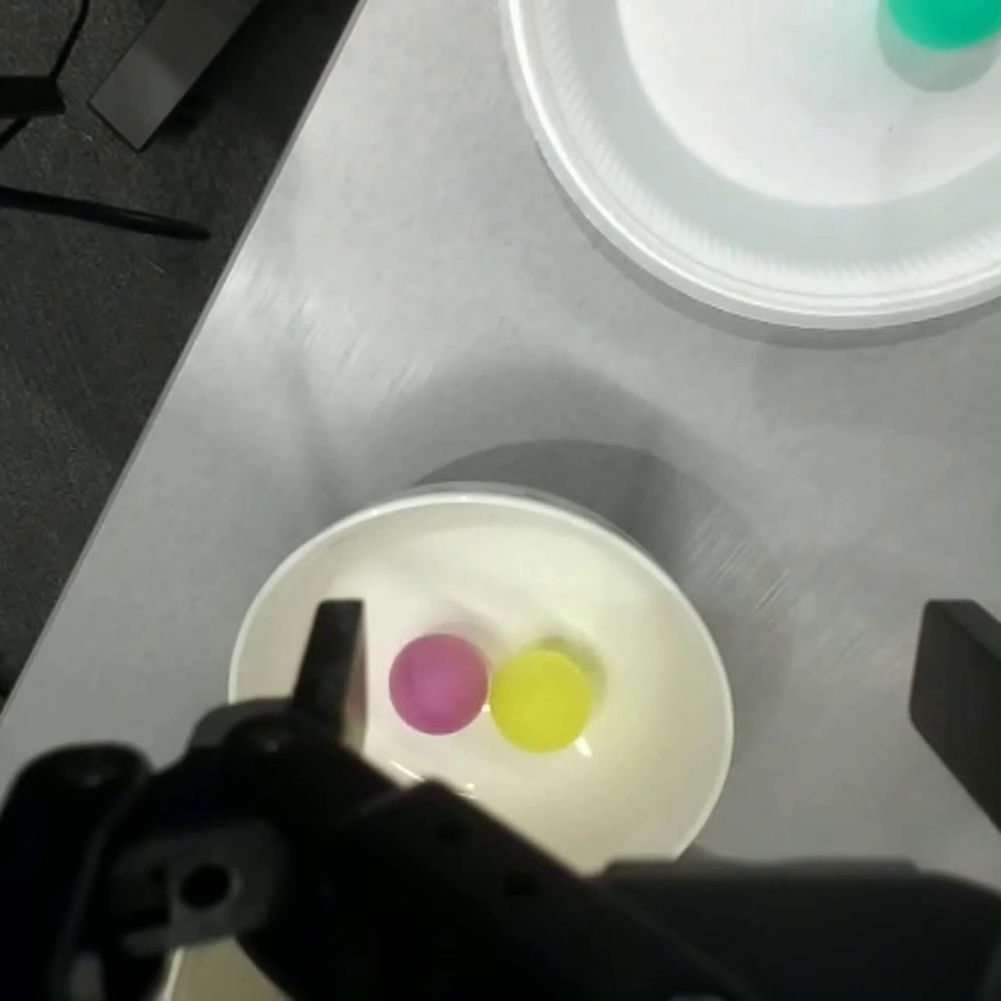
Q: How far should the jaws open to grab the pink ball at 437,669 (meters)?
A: 0.039 meters.
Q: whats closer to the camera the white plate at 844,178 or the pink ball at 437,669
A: The white plate.
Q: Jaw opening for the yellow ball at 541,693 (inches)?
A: 1.6 inches.
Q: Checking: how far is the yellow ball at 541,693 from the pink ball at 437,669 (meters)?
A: 0.042 meters.
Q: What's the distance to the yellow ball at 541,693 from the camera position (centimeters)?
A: 39.3 centimeters.
